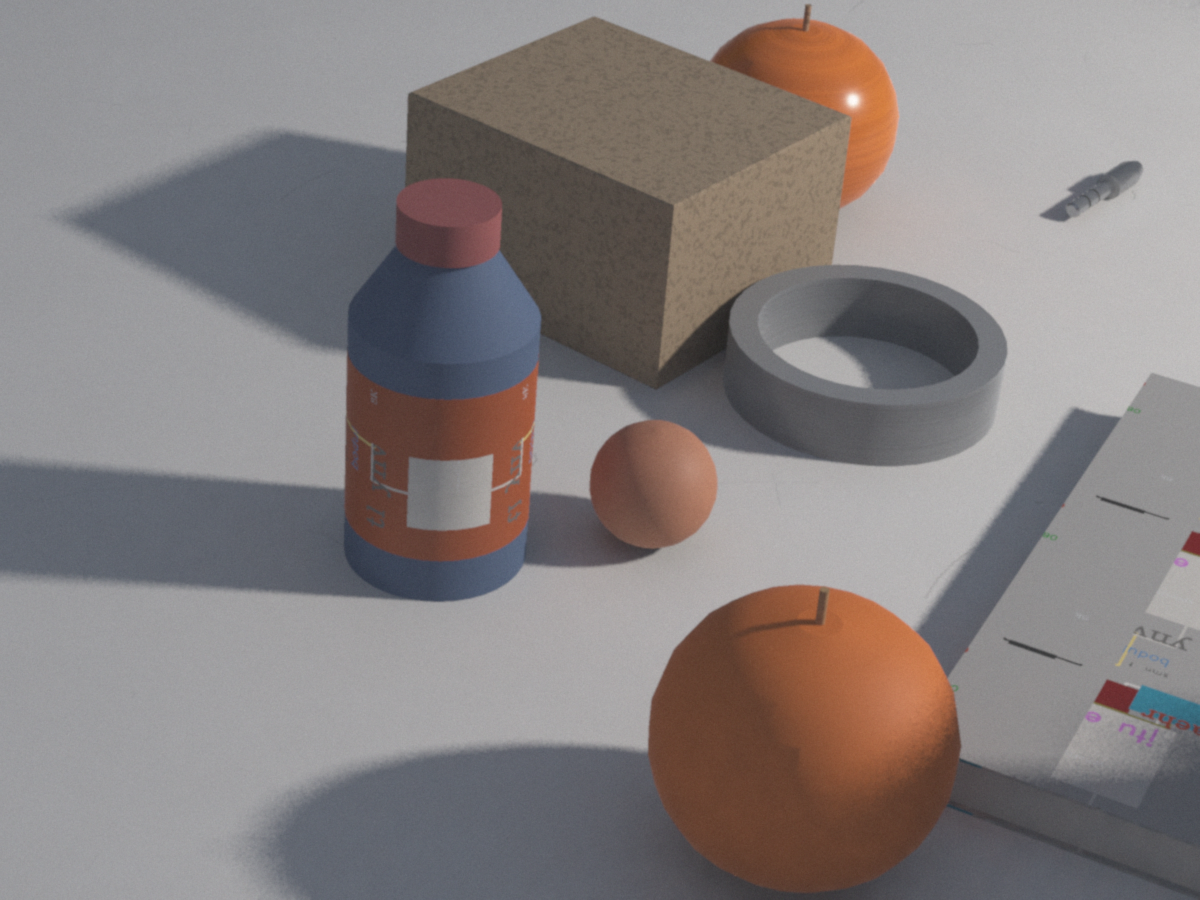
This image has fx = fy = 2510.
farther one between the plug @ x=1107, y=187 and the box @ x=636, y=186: the plug
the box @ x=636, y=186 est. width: 14.8 cm
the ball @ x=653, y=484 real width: 3.9 cm
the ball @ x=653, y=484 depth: 75.9 cm
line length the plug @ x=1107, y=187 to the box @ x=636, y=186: 25.6 cm
